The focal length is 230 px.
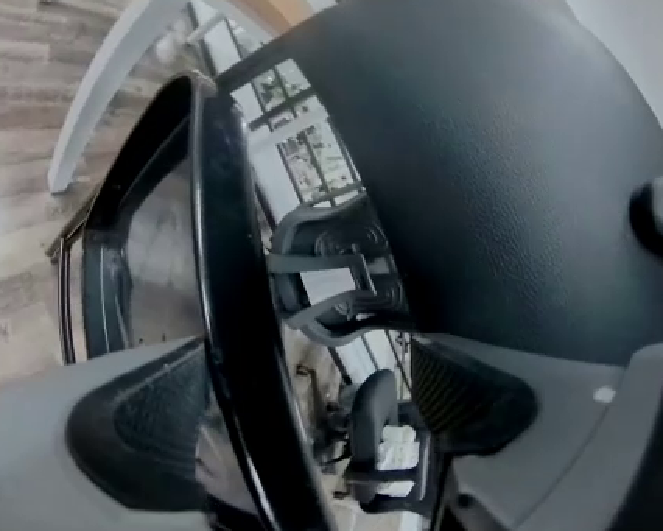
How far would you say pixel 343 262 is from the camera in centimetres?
64.6

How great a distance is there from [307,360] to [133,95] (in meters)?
1.660

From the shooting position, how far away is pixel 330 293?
0.691 m

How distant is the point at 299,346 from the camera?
1.395 meters

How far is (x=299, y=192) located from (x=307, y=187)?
0.059 meters

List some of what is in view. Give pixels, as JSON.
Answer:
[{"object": "padded seat", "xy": [505, 173]}, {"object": "thin black frame tube", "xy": [229, 299]}]

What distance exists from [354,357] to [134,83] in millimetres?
2129

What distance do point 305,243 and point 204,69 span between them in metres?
1.408

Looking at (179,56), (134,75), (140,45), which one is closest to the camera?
(140,45)

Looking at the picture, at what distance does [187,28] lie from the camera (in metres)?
0.914

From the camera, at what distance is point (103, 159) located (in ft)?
1.783

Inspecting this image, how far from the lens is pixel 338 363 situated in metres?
1.693

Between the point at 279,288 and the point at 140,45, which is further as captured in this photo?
the point at 279,288

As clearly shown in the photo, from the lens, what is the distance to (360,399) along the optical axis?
87.6 cm

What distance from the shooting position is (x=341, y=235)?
0.712 meters

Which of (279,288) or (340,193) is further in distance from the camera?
(340,193)

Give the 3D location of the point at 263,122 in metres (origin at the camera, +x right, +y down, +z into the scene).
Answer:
(-0.425, -0.894, 1.261)

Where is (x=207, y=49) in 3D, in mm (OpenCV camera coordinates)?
(-807, -1387, 1009)
